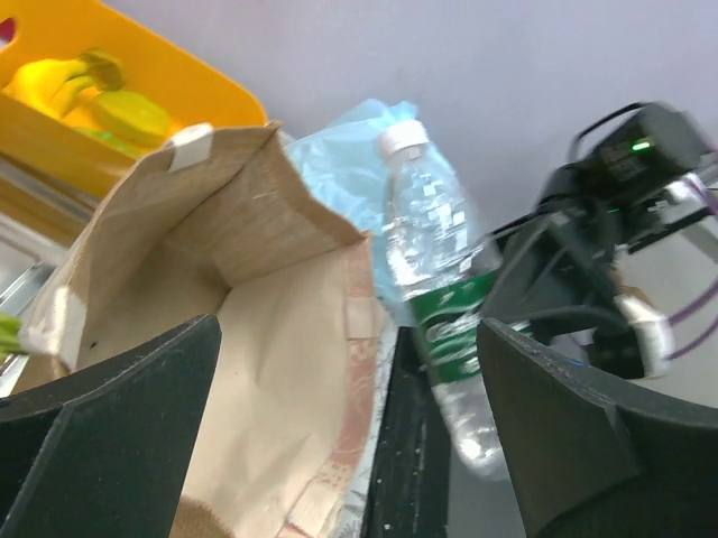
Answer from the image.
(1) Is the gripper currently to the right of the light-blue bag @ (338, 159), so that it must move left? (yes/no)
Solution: Yes
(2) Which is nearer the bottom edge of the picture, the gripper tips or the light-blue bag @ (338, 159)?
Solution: The gripper tips
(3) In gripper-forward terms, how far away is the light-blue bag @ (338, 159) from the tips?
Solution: 33.9 cm
